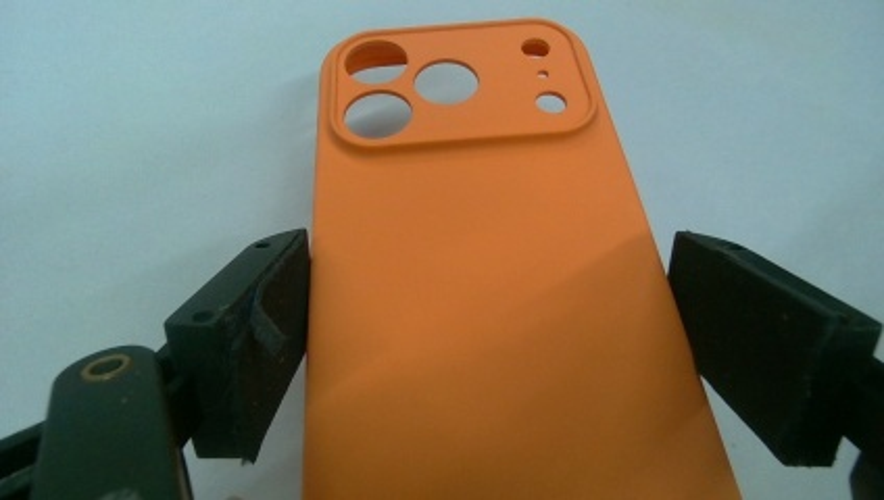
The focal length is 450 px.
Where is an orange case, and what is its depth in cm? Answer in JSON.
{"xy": [505, 382], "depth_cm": 8.0}
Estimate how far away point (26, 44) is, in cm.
14.8
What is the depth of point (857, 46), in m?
0.226
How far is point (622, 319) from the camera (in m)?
0.085
